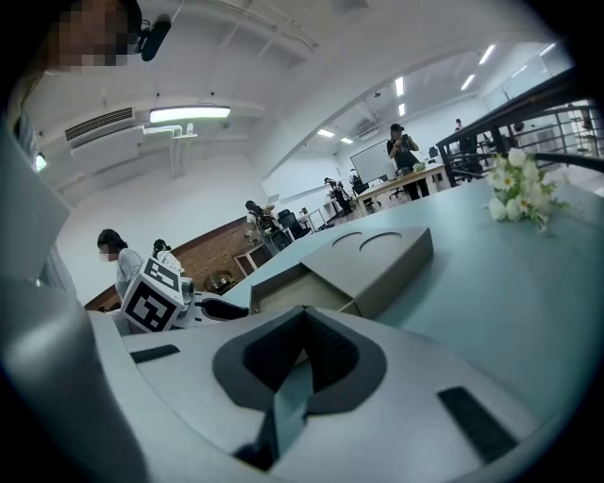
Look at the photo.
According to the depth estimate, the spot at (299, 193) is four hundred forty-nine centimetres from the camera.
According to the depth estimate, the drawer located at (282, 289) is thirty-four centimetres from the camera.
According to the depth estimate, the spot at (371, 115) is four hundred twenty-eight centimetres from the camera.
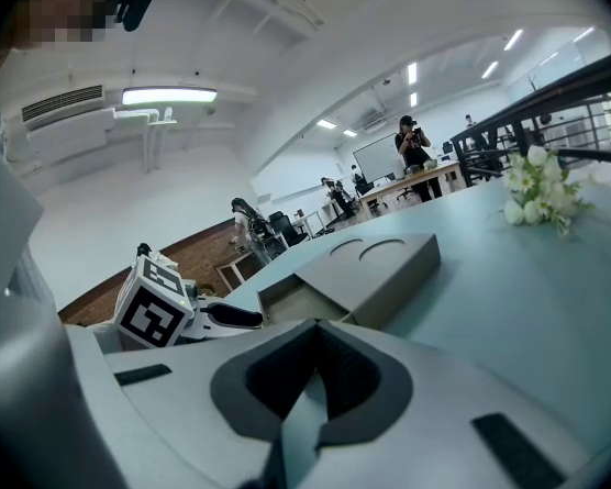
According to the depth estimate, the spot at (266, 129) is two hundred seventy centimetres from the camera.
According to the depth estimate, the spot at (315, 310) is twenty-seven centimetres from the camera.
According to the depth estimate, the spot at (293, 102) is two hundred twenty-one centimetres from the camera.
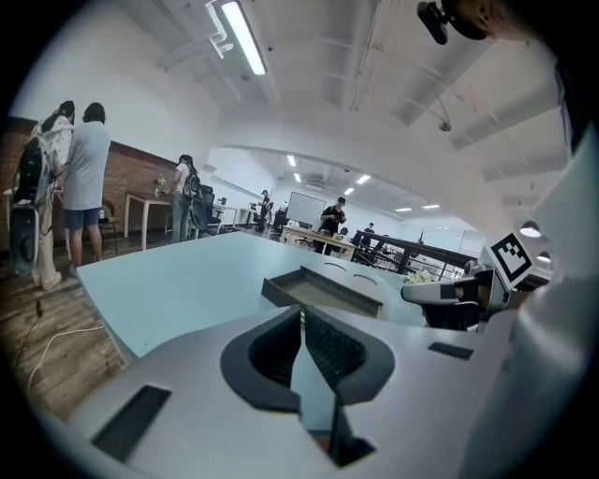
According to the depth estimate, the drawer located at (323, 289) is thirty-seven centimetres from the camera.
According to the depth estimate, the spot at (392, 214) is five hundred forty-two centimetres from the camera.
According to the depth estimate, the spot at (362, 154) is two hundred thirty-four centimetres from the camera.
